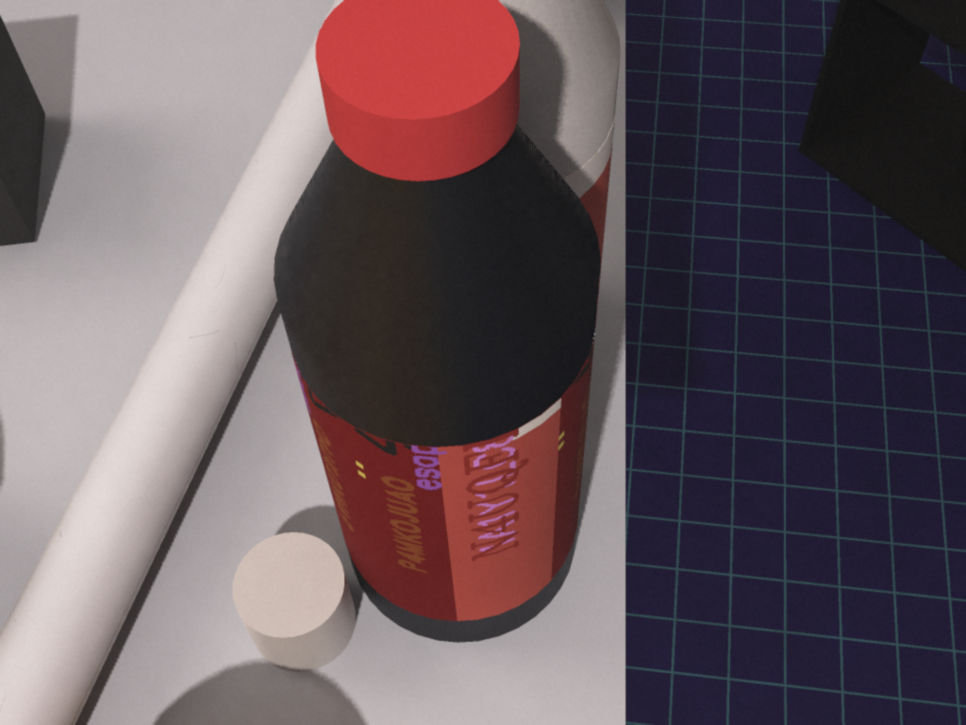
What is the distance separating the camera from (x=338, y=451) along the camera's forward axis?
24.2 cm

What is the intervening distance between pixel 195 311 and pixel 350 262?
14.4 cm

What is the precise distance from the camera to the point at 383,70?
0.585ft

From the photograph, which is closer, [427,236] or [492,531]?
[427,236]

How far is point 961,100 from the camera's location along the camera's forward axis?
5.446ft

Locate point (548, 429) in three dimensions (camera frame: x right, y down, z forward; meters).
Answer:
(0.012, 0.013, 0.233)

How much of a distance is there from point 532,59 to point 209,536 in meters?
0.16

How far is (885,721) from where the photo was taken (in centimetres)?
122.3

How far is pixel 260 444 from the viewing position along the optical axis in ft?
1.11

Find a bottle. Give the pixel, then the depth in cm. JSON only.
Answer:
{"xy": [441, 319], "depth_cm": 20.0}

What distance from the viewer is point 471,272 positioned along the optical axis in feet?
0.65

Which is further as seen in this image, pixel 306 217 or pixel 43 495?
pixel 43 495

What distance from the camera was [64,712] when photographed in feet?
0.93

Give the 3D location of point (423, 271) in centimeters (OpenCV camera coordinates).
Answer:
(-0.9, -1.4, 19.6)

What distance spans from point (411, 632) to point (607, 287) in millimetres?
119

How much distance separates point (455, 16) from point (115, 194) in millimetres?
234

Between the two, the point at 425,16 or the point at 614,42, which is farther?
the point at 614,42

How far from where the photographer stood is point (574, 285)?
213mm
